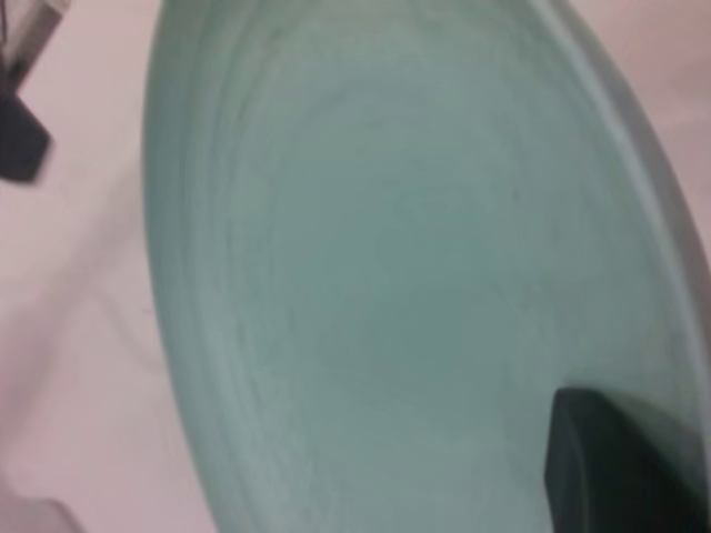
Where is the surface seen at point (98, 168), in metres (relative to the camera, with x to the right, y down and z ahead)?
(-0.206, -0.085, 0.559)

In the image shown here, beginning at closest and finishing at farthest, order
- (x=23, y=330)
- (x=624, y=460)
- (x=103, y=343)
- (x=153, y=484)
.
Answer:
1. (x=624, y=460)
2. (x=153, y=484)
3. (x=103, y=343)
4. (x=23, y=330)

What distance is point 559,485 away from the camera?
117 mm

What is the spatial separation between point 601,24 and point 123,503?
380mm

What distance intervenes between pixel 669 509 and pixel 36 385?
496 millimetres

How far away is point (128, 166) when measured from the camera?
1.752ft

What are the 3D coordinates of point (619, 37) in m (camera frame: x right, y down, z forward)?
(0.134, -0.117, 0.340)

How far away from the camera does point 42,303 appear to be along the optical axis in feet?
1.749

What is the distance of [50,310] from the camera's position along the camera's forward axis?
0.524 m

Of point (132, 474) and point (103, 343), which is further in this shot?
point (103, 343)

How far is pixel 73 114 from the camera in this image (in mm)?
610

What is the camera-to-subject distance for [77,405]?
0.466 m

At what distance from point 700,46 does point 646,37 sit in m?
0.026

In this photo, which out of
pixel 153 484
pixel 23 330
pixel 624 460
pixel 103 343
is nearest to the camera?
pixel 624 460

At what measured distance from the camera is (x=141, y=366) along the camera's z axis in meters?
0.446

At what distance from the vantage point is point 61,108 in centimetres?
62.7

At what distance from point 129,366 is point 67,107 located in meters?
0.294

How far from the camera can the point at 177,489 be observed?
39.2 centimetres

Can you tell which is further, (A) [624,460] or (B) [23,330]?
(B) [23,330]

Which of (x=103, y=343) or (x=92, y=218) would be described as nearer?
(x=103, y=343)

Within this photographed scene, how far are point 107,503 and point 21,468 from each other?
0.319 ft

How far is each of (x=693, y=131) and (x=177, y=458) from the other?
12.68 inches

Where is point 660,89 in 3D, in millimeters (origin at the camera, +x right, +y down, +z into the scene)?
(145, -85, 319)
